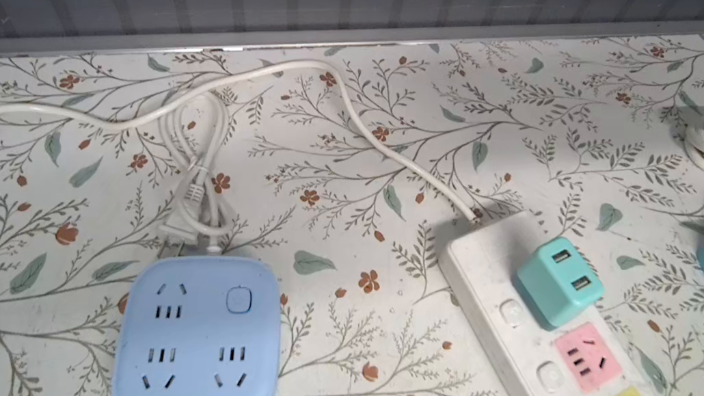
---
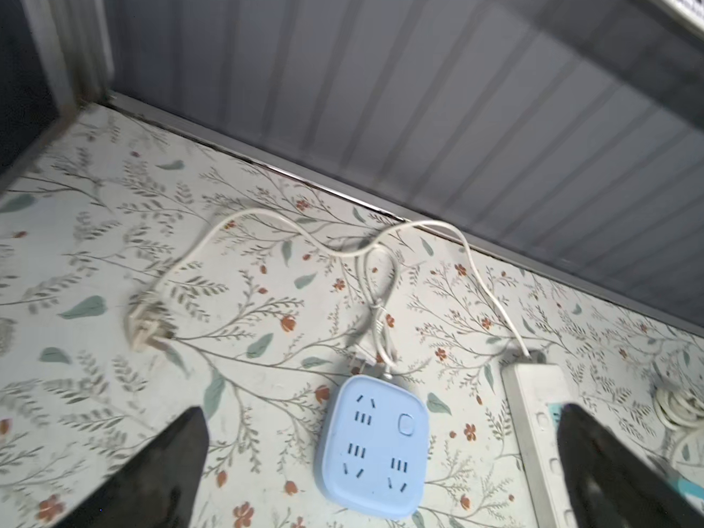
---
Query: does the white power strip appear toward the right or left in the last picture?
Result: Right.
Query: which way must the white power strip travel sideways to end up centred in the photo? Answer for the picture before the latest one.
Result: Left.
